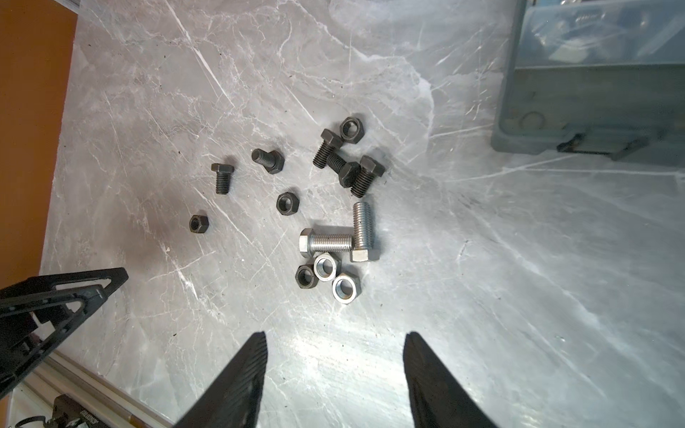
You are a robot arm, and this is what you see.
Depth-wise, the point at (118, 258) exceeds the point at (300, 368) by 13.0 cm.
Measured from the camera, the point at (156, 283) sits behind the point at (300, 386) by 9.2 cm.
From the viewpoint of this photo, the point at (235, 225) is 28.5 cm away.
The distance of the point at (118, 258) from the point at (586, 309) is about 55.6 cm.
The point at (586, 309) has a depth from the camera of 16.7 cm.
